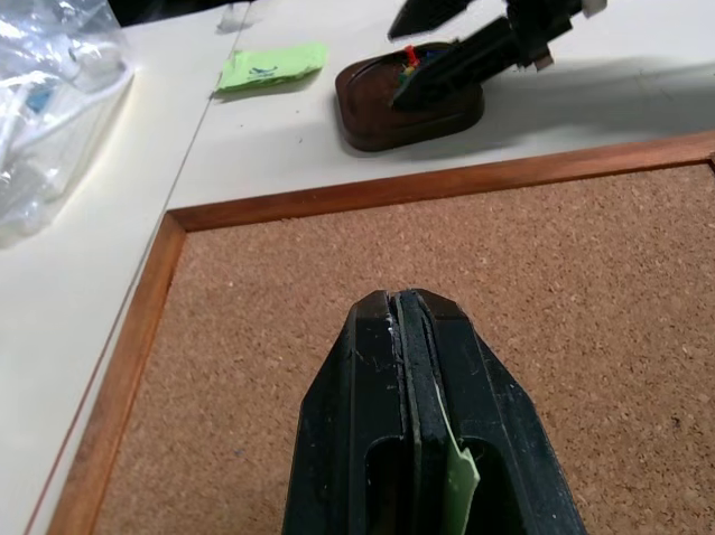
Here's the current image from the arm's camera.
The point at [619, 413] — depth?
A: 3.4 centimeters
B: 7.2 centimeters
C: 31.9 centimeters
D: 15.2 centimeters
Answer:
D
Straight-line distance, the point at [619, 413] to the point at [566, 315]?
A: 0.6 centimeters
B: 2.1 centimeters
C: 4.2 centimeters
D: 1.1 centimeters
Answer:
C
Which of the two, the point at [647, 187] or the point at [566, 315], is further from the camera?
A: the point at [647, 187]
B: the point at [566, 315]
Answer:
A
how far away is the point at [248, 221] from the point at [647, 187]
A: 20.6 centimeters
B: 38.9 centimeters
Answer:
A
